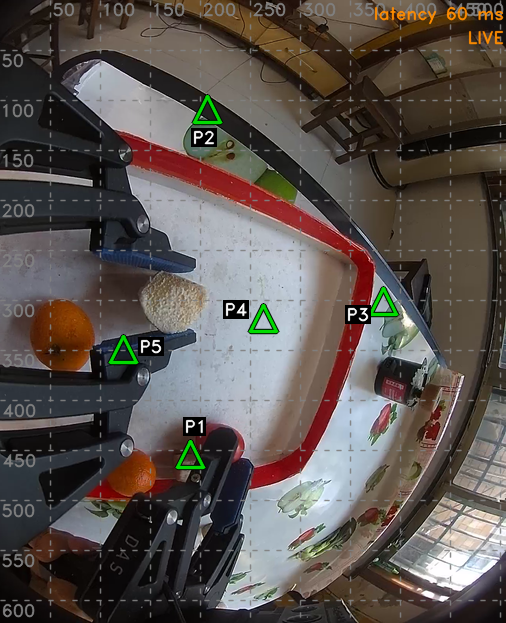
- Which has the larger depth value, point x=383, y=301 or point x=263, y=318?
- Point x=383, y=301.
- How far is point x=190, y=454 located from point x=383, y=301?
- Close to 23.6 centimeters.
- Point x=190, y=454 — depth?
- Roughly 14.6 centimeters from the viewpoint.
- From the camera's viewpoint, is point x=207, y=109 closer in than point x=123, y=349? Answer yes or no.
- no
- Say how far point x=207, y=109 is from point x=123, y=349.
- I'd say 15.8 centimeters.
